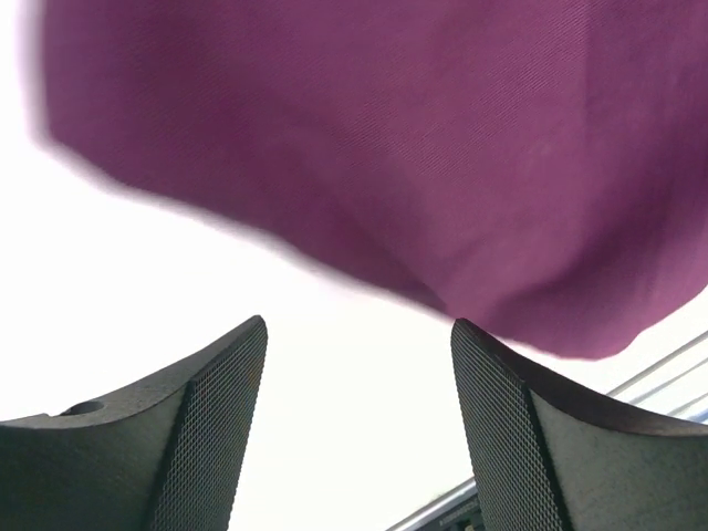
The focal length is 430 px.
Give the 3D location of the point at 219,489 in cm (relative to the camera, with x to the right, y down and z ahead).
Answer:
(-3.4, 5.3, 10.2)

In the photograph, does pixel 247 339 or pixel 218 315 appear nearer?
pixel 247 339

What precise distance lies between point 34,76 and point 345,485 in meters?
0.275

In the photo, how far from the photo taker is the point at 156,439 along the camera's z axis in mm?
71

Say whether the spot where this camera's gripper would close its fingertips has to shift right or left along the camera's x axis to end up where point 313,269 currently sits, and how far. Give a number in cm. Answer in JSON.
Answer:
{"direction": "left", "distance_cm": 2.1}

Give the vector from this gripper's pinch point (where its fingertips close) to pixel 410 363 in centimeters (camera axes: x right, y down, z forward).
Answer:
(2.9, 3.2, 9.0)

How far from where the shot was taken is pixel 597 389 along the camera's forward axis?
0.262 meters

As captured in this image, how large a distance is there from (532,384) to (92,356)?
0.717ft

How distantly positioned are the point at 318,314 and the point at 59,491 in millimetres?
166

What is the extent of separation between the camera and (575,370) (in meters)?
0.252

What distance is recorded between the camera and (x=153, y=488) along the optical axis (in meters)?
0.070

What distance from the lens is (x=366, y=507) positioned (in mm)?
303

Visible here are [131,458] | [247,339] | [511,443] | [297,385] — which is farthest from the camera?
[297,385]

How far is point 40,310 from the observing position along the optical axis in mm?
204

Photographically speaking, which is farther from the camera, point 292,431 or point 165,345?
point 292,431

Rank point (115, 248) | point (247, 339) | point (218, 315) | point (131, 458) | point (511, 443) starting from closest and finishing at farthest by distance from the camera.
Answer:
point (131, 458)
point (511, 443)
point (247, 339)
point (115, 248)
point (218, 315)

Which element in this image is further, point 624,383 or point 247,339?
point 624,383

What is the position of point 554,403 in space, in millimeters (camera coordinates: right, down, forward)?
(35, 25, 78)

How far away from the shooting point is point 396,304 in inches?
8.59

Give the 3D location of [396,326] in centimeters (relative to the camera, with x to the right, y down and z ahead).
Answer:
(1.8, 3.0, 22.6)

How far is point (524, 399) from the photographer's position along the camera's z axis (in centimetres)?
8.4

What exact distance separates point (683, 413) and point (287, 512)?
27.3cm

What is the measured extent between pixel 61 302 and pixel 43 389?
0.062 m

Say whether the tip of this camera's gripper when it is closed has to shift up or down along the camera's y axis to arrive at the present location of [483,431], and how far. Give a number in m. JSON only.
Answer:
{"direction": "down", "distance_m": 0.021}

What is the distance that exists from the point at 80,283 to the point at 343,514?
0.232 m

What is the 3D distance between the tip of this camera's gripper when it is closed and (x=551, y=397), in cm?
7.7

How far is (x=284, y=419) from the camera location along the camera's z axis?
253 millimetres
